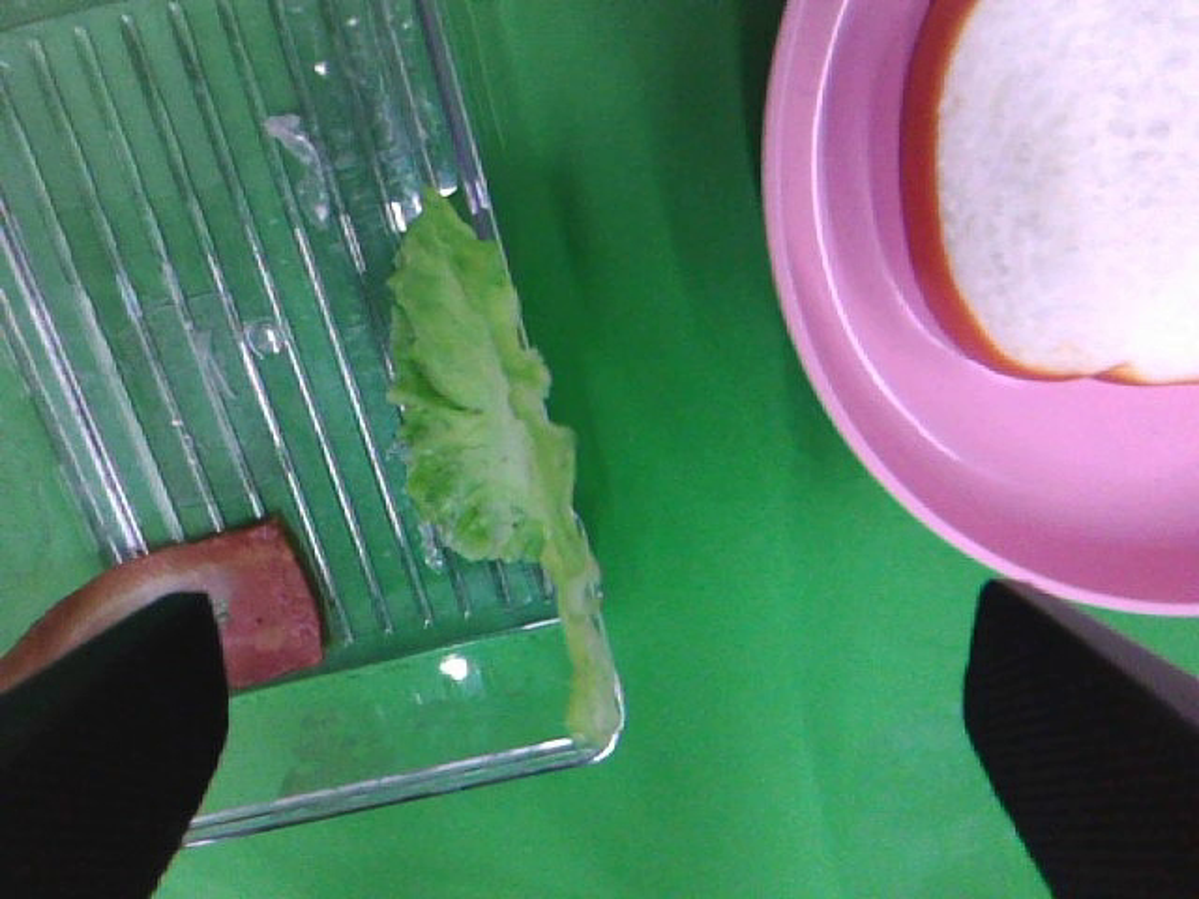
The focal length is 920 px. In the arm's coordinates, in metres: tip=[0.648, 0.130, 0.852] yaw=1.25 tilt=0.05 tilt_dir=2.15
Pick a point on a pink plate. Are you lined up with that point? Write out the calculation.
Pink plate: at (1063, 482)
Spot straight below the gripper: (572, 386)
Offset right in the picture ≈ 0.120 m
Offset up in the picture ≈ -0.018 m
Picture right, in the arm's axes = (cos(yaw), sin(yaw)) = (cos(1.25), sin(1.25)) = (0.315, 0.949)
Picture up, in the arm's axes = (-sin(yaw), cos(yaw)) = (-0.949, 0.315)
Move = offset right · picture right + offset up · picture up = 0.120 · (0.315, 0.949) + (-0.018) · (-0.949, 0.315) = (0.055, 0.108) m
New position = tip + move = (0.648, 0.130) + (0.055, 0.108) = (0.703, 0.238) m
Length of the move = √(0.055² + 0.108²) = 0.121 m
Lined up (within 0.02 m)? 0.121 ≥ 0.02, so no
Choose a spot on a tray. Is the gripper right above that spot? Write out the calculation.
Tray: at (218, 163)
Spot straight below the gripper: (572, 386)
Offset right in the picture ≈ -0.083 m
Offset up in the picture ≈ 0.053 m
Picture right, in the arm's axes = (cos(yaw), sin(yaw)) = (cos(1.25), sin(1.25)) = (0.315, 0.949)
Picture up, in the arm's axes = (-sin(yaw), cos(yaw)) = (-0.949, 0.315)
Move = offset right · picture right + offset up · picture up = -0.083 · (0.315, 0.949) + 0.053 · (-0.949, 0.315) = (-0.076, -0.062) m
New position = tip + move = (0.648, 0.130) + (-0.076, -0.062) = (0.572, 0.068) m
Length of the move = √((-0.076)² + (-0.062)²) = 0.098 m
Lined up (within 0.02 m)? 0.098 ≥ 0.02, so no
